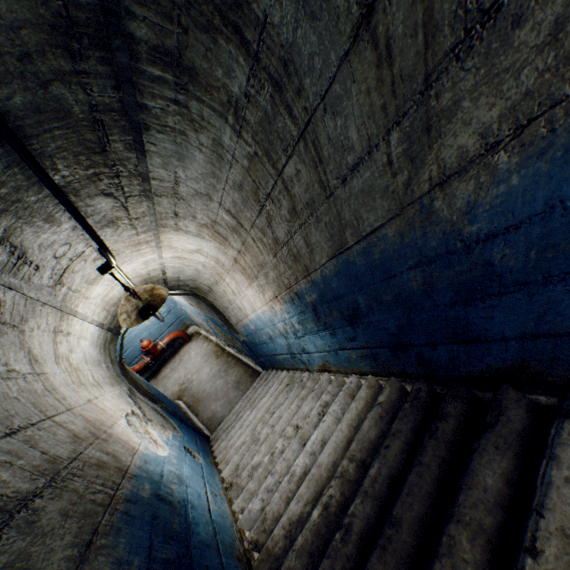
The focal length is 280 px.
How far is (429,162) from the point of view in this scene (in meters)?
1.01

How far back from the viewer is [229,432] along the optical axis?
16.1ft

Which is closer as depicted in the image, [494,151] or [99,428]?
[494,151]

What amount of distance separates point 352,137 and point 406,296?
2.94 ft

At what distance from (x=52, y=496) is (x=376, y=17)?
80.0 inches

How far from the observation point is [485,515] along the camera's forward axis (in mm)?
1250

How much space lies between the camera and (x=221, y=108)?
1.26m

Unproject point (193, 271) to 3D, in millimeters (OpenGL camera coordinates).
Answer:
(-1124, 170, -3510)

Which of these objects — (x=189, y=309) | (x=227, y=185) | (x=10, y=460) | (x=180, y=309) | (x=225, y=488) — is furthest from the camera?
(x=180, y=309)

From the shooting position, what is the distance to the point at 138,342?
293 inches

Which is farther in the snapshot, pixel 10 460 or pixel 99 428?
pixel 99 428

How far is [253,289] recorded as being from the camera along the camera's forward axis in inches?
123

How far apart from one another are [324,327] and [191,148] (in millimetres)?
1786

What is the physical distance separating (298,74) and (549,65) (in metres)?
0.73

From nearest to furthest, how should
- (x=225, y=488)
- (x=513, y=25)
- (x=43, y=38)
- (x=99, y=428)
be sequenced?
1. (x=513, y=25)
2. (x=43, y=38)
3. (x=99, y=428)
4. (x=225, y=488)

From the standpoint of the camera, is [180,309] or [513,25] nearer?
[513,25]

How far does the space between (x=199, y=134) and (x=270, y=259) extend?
44.0 inches

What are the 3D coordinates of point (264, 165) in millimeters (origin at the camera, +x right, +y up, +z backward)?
(-111, 637, -1516)

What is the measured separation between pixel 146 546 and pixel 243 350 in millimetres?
4959

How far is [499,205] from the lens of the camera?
0.97 metres

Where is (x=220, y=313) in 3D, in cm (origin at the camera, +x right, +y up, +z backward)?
(-111, -48, -489)

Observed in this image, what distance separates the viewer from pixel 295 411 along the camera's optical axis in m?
3.52

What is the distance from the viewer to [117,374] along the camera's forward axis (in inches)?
146
